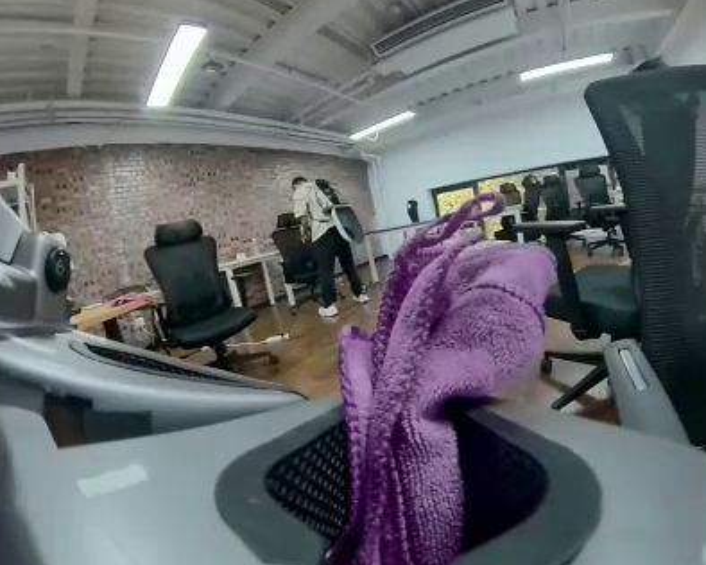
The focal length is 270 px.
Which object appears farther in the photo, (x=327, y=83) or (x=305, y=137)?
(x=305, y=137)

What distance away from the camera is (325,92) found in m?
3.34

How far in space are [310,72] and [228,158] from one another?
5.318 feet

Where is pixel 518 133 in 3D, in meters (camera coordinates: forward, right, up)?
(3.584, 2.711, 2.513)

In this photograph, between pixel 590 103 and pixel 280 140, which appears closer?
pixel 590 103

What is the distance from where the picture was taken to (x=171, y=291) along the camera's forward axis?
1.72 meters

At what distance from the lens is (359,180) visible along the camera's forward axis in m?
5.71

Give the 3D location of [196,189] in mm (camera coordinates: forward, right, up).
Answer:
(3228, -2039, 1137)

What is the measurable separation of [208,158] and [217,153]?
0.551ft

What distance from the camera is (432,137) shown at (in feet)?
14.80

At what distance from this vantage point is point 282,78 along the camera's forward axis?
2.88 m

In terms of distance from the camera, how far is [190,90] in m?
2.73

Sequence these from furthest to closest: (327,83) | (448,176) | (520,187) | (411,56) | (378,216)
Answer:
(378,216) > (448,176) > (520,187) > (327,83) > (411,56)

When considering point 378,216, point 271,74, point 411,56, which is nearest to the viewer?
point 411,56

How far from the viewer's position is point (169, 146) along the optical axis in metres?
2.92

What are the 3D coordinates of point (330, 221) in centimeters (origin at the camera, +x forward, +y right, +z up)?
(278.6, -24.1, 62.6)

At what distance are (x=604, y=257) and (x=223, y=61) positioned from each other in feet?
16.03

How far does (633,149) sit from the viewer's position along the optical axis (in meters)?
0.18

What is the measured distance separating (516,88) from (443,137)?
1595 millimetres

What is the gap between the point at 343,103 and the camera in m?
3.56

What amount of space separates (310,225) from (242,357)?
1.53 m

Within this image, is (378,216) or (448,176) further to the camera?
(378,216)

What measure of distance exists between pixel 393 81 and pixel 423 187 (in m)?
2.33
